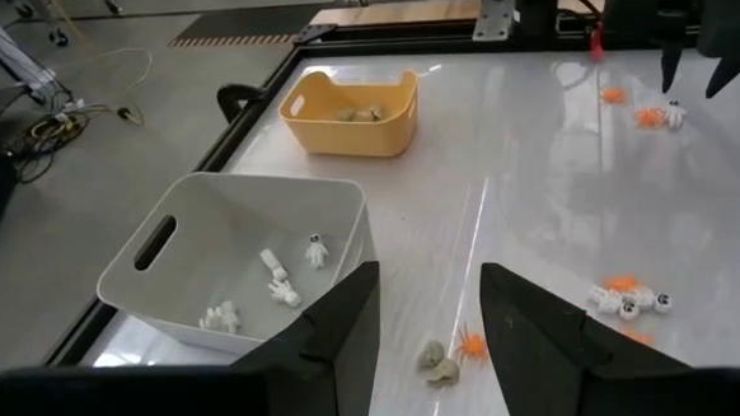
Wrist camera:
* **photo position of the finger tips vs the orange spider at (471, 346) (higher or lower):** Higher
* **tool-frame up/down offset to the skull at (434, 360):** Down 15.5 centimeters
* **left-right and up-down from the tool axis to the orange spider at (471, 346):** Right 4.8 centimeters, down 15.1 centimeters
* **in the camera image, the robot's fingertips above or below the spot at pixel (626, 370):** Above
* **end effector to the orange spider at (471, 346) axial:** 16.3 centimeters
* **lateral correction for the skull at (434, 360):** Right
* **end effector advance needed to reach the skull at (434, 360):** 15.2 centimeters
